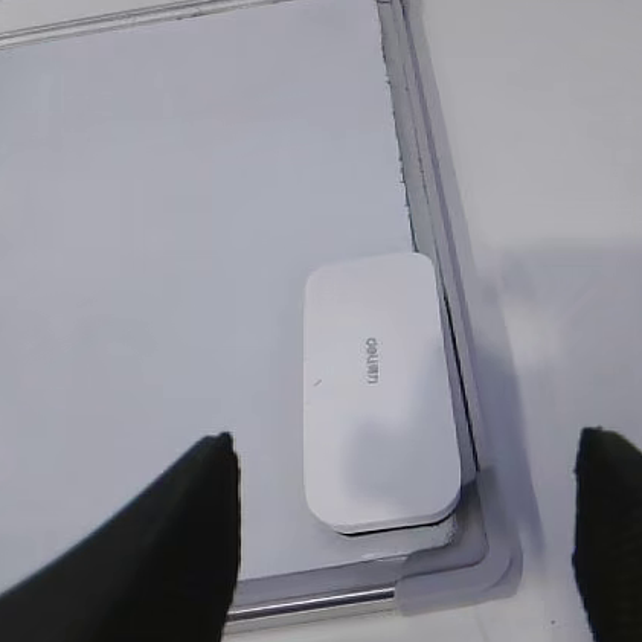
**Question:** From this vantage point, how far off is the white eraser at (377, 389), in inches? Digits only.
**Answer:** 11.5

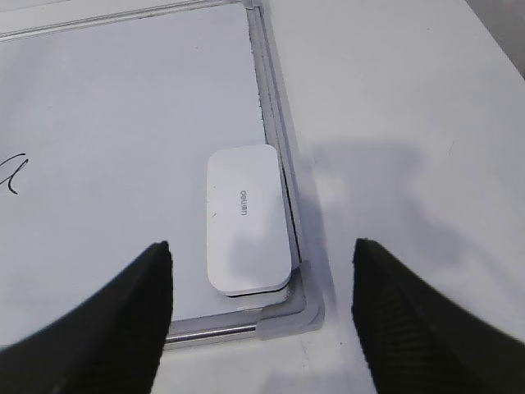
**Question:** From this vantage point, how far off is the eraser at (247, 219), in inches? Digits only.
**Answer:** 11.5

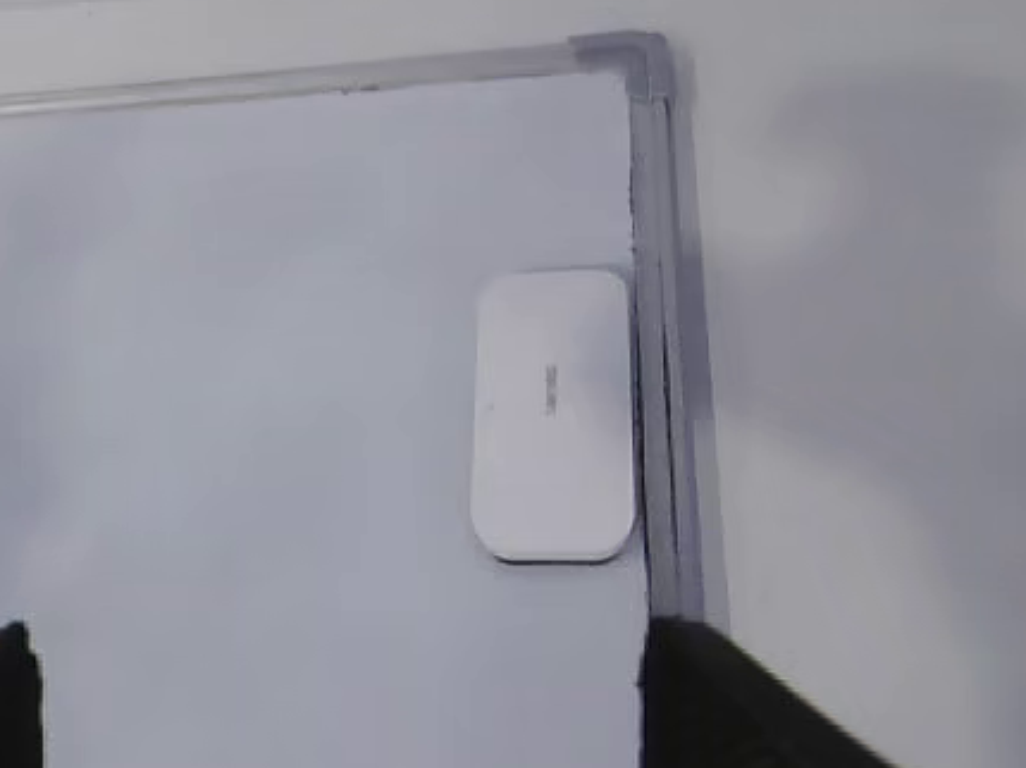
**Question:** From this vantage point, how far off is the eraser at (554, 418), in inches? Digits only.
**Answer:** 18.3

